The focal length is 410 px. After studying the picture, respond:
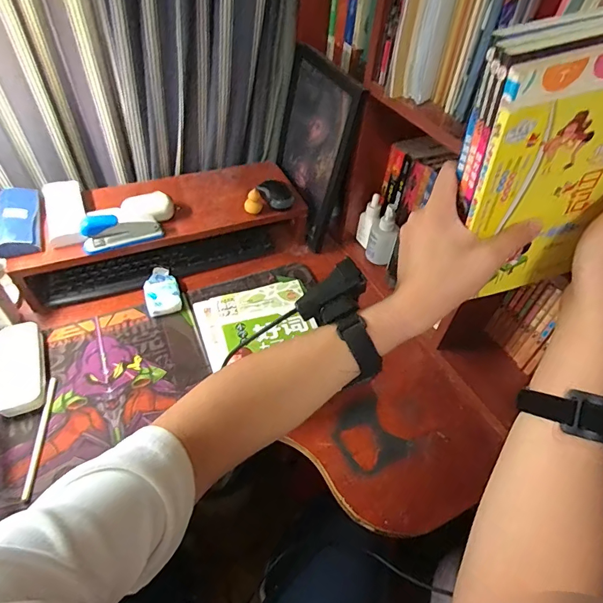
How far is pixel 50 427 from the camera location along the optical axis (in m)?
0.576

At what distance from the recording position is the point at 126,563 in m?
0.287

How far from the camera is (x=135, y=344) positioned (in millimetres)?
681

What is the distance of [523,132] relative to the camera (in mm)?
292

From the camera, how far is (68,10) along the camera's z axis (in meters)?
0.624

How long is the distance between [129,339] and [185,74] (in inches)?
18.73

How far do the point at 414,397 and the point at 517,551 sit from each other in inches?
13.03

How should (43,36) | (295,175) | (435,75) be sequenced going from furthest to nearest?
(295,175)
(43,36)
(435,75)

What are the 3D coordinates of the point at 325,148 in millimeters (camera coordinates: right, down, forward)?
(45, -286, 763)

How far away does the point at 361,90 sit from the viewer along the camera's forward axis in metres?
0.639

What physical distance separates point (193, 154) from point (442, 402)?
67.9 cm

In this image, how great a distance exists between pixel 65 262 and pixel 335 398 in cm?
51.1

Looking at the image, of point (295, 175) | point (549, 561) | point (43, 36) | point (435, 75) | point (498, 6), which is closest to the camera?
point (549, 561)

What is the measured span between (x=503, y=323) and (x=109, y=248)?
676mm

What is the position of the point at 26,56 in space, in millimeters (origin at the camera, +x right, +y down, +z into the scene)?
(-443, -395, 656)

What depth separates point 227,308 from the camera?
702 mm

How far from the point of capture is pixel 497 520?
338 millimetres

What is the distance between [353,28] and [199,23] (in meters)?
0.270

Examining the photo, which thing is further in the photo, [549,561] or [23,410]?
[23,410]

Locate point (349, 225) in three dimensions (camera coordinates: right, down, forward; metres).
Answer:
(0.099, -0.157, 0.842)

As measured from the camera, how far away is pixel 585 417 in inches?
12.62

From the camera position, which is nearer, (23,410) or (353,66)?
(23,410)

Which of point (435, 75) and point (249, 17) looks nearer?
point (435, 75)
